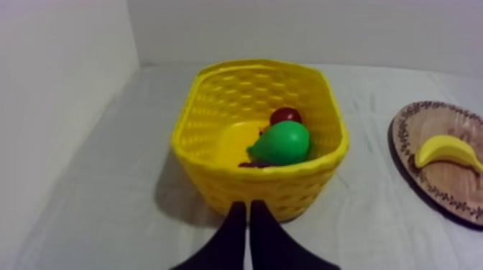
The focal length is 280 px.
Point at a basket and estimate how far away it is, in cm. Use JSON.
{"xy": [244, 88], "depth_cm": 42.1}
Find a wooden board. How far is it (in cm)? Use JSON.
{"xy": [446, 184], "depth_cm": 31.9}
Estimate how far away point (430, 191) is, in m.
0.310
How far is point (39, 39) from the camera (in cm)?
31.6
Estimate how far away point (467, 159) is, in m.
0.331
